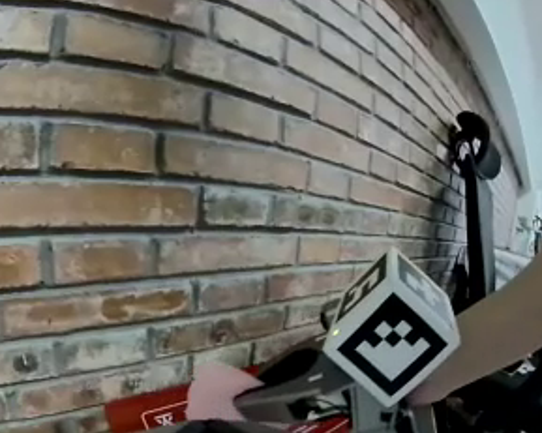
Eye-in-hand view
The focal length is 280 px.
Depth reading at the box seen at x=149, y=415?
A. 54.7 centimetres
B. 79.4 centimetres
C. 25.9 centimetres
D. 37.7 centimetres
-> C.
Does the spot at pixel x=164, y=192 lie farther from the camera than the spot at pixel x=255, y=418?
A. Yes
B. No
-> A.
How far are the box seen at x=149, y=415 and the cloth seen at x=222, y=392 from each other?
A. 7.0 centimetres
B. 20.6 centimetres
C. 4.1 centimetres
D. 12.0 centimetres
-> D.
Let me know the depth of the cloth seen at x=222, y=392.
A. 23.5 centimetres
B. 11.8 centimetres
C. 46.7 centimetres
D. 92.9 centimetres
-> A.
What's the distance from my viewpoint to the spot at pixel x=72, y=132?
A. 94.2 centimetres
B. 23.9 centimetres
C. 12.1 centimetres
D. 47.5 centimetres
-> B.
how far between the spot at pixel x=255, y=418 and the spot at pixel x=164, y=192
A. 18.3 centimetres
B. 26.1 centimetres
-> B.
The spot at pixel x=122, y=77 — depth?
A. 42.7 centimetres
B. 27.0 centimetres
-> B.
